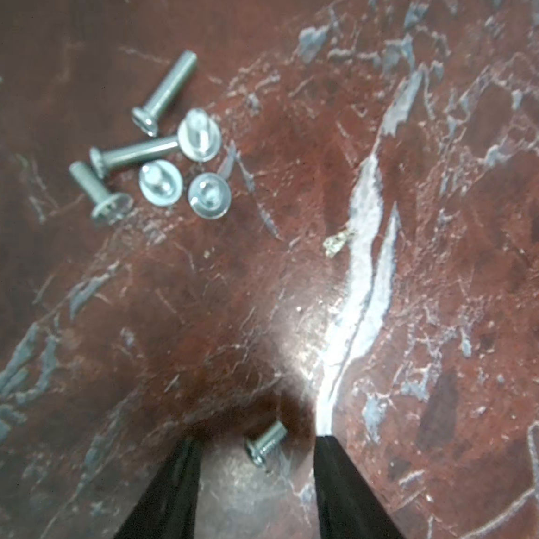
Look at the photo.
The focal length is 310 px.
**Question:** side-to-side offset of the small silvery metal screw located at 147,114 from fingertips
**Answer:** 2.8 cm left

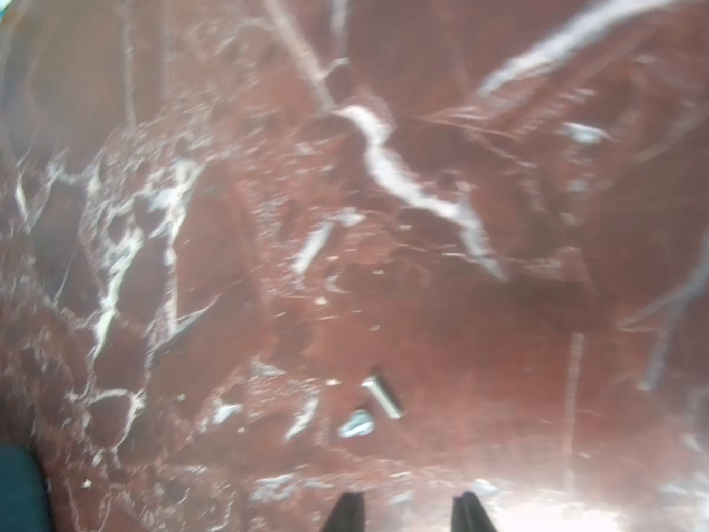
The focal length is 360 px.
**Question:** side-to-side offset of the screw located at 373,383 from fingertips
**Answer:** 1.7 cm left

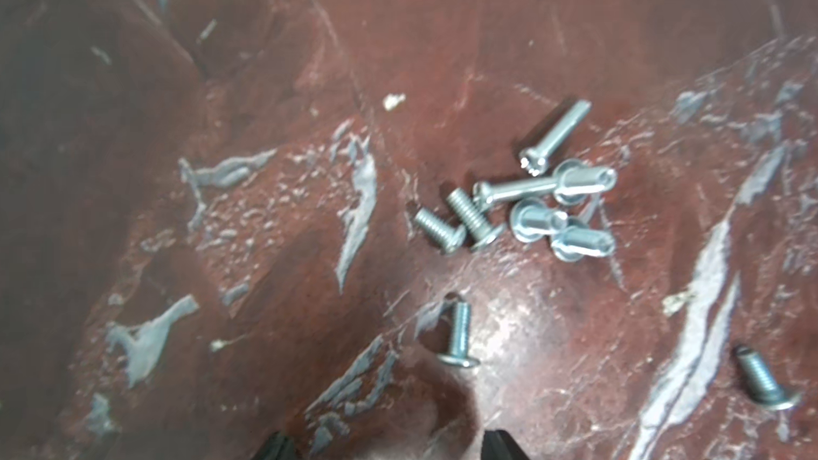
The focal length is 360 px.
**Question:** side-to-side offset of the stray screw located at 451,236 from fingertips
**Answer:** 1.7 cm right

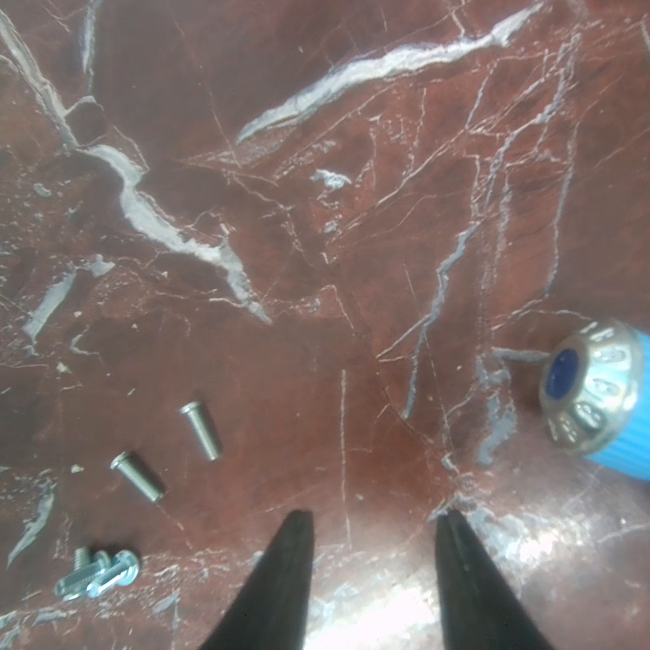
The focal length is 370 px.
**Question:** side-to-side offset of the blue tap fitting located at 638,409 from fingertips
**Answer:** 6.5 cm right

